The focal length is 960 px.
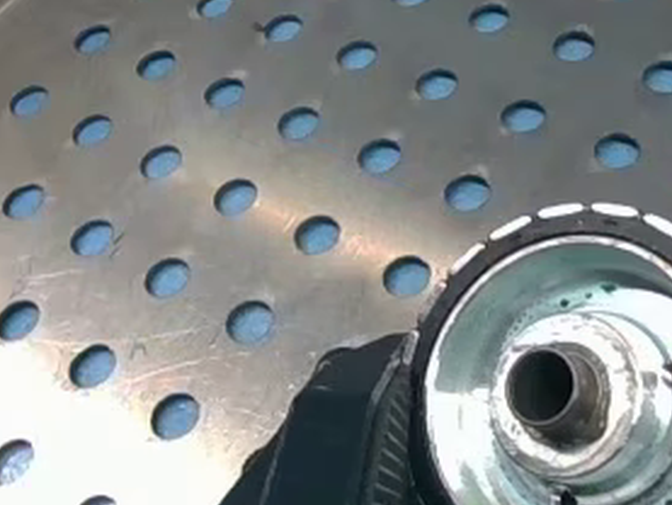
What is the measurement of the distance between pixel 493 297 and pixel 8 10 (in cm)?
11.8

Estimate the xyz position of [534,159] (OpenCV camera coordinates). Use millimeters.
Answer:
(30, -14, 141)

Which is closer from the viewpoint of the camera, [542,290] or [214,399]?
[542,290]

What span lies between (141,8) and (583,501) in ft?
0.420

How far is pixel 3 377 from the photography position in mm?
142

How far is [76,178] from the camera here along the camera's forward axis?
6.37 inches

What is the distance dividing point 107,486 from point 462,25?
90 millimetres

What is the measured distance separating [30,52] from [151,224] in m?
0.051

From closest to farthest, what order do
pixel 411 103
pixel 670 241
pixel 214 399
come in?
pixel 670 241 → pixel 214 399 → pixel 411 103

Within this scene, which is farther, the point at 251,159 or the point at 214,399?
the point at 251,159

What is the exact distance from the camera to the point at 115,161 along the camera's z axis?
0.161 meters

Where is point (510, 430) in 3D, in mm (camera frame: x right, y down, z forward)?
(17, 17, 93)

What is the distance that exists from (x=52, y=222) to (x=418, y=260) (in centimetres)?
5.9

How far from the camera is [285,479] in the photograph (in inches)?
3.01

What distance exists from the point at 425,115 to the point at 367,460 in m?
0.081

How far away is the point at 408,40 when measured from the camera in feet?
0.530

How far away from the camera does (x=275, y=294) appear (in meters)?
0.138

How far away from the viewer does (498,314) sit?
0.333 feet

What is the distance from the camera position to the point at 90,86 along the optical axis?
0.571ft

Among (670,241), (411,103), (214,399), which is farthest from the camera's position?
(411,103)

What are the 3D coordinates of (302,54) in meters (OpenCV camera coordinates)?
(-0.005, -0.034, 0.166)

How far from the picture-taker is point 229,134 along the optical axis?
15.9cm
